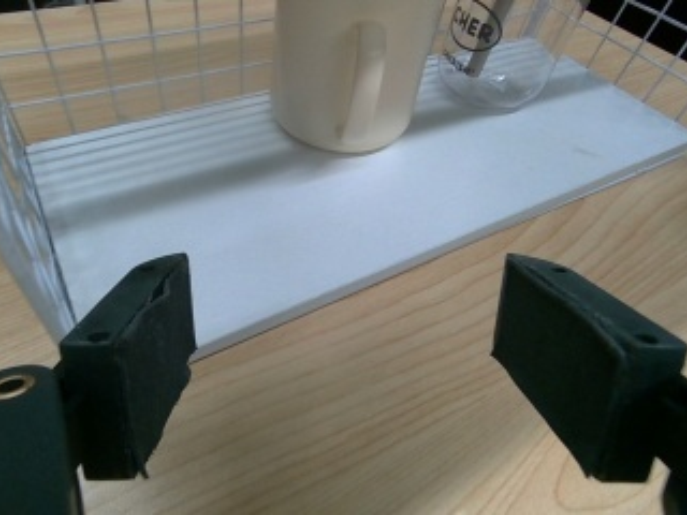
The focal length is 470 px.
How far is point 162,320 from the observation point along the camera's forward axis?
81 millimetres

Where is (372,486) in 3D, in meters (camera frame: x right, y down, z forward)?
(0.010, 0.083, 0.170)

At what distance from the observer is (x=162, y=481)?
158 millimetres

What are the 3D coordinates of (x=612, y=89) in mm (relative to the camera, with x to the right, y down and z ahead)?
(198, -125, 364)

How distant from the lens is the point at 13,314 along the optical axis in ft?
0.61

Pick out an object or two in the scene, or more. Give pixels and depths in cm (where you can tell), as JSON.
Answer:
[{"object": "clear glass", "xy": [503, 59]}, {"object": "cream mug", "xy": [355, 71], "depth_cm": 20.1}]

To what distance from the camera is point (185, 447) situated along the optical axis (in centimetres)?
16.6

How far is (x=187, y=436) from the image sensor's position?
6.66 inches

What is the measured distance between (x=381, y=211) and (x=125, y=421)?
0.615ft

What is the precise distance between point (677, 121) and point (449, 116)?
0.17m

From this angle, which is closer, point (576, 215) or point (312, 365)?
point (312, 365)

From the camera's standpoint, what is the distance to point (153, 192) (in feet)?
0.74

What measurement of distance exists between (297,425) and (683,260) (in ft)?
0.78

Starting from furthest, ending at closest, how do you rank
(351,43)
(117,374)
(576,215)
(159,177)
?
(576,215) > (159,177) > (351,43) > (117,374)

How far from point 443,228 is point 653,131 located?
19.3 cm

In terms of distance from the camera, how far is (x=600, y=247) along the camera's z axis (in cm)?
27.3

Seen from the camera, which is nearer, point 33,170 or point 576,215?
point 33,170

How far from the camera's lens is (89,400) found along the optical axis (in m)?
0.07
